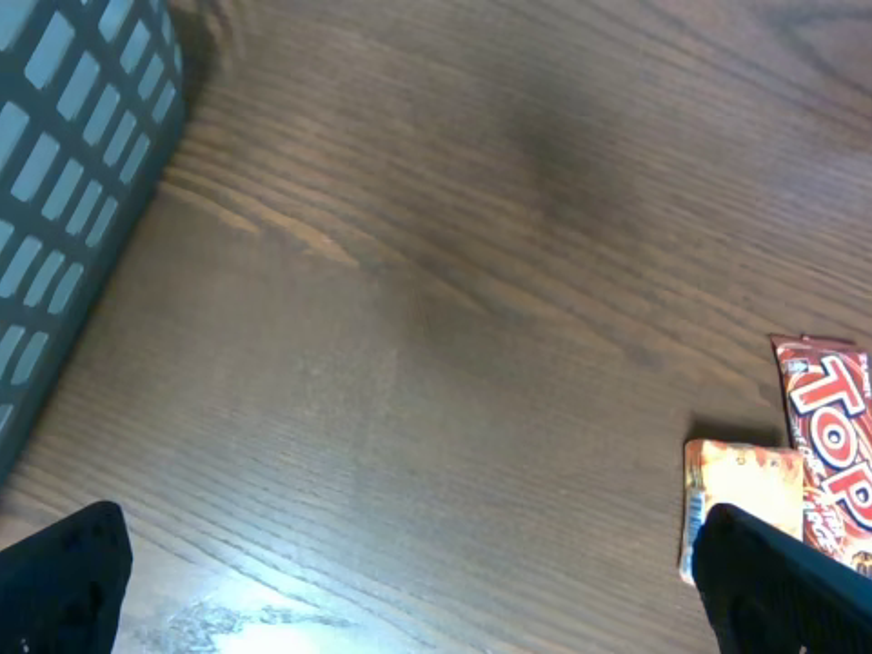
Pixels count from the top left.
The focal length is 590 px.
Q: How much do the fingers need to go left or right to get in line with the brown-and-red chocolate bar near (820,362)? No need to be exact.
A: Right by 24 centimetres
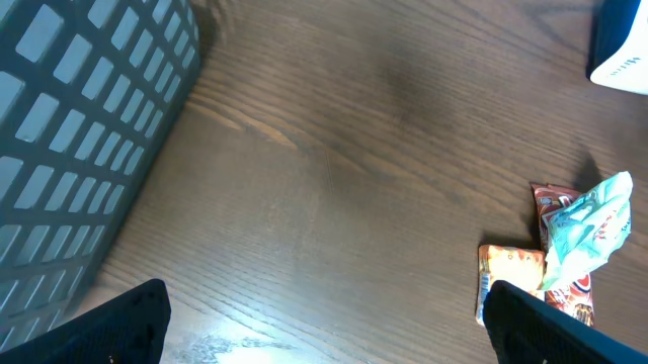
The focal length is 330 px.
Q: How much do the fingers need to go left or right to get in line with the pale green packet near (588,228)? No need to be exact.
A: Right by 23 centimetres
